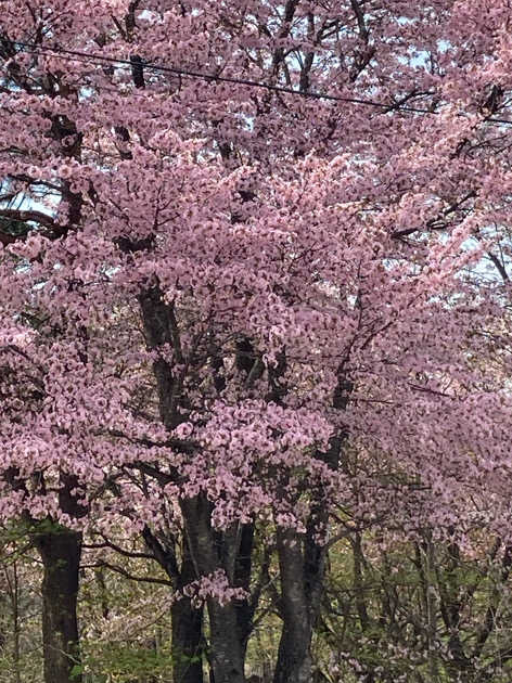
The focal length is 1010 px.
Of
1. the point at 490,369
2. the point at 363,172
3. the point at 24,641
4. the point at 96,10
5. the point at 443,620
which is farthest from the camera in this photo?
the point at 24,641

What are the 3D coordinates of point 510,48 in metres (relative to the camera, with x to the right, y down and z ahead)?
(2.33, -2.69, 9.11)

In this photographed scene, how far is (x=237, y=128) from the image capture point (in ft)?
33.7

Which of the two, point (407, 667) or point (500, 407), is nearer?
point (500, 407)

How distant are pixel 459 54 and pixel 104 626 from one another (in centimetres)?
942

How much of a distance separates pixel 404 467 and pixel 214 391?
89.8 inches

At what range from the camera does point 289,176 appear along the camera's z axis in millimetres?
9989

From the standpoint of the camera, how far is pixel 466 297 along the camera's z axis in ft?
33.9

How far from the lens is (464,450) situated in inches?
381

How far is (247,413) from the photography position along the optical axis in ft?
26.9

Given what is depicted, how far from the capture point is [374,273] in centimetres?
822

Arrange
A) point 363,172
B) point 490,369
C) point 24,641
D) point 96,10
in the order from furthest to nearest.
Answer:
point 24,641 → point 490,369 → point 363,172 → point 96,10

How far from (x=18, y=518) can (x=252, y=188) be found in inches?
189

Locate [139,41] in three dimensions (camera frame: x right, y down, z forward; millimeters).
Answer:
(-1124, -2893, 9469)

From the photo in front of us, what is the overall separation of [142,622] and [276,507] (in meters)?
6.34

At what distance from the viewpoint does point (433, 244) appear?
27.2 feet

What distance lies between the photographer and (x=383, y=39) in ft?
35.9

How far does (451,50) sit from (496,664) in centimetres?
814

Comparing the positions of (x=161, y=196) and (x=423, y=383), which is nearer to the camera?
(x=161, y=196)

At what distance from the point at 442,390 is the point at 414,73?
3.48 meters

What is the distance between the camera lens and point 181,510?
390 inches

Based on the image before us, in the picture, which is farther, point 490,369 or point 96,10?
point 490,369

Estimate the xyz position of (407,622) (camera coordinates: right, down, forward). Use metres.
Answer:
(2.02, 3.75, 13.97)
